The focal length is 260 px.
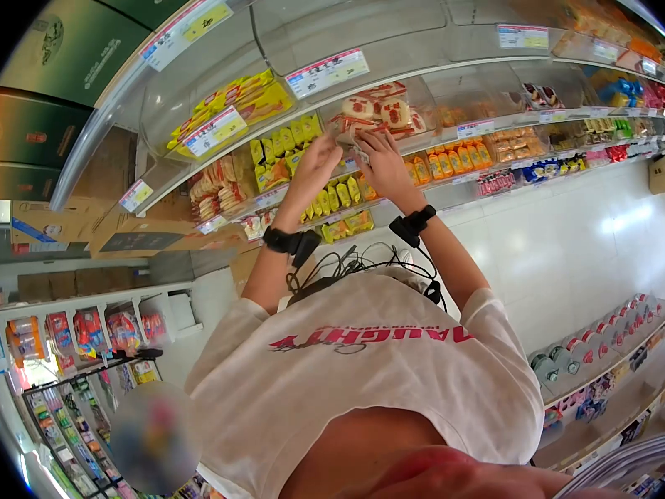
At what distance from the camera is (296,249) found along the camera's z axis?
0.442m

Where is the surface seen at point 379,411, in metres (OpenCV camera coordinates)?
(0.036, 0.132, 0.175)

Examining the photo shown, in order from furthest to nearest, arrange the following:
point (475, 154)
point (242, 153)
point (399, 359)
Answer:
1. point (475, 154)
2. point (242, 153)
3. point (399, 359)

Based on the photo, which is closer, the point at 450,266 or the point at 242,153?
the point at 450,266

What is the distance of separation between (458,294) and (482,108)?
2.427 feet

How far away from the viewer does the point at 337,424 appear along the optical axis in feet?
0.561

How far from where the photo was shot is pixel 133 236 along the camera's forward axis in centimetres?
65.1

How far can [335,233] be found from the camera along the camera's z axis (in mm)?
1134

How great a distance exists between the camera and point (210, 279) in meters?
1.907

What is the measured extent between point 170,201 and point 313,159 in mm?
539

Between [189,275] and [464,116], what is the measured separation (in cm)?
237.4

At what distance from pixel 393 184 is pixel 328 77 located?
0.791ft

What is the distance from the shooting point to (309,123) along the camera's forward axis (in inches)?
24.53

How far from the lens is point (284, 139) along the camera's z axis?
0.637 meters

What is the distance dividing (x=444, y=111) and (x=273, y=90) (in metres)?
0.721

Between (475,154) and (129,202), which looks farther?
(475,154)

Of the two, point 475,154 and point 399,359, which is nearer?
point 399,359

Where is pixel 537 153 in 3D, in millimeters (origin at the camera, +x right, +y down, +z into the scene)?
(767, -374, 681)

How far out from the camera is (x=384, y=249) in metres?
1.130

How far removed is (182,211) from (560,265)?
206.6cm

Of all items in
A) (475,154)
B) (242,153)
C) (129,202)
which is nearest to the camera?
(129,202)

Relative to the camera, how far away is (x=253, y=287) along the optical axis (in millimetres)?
441

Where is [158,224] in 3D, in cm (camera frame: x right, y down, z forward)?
(-51.4, -7.7, 62.5)
